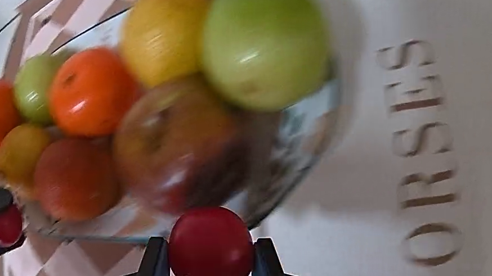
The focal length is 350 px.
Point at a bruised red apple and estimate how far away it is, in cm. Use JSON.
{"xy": [182, 146], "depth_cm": 14.0}
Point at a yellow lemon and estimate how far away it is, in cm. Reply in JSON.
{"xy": [16, 159], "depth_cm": 22.1}
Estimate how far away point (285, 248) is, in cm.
17.4
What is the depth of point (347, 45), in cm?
17.3
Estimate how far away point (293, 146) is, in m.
0.164
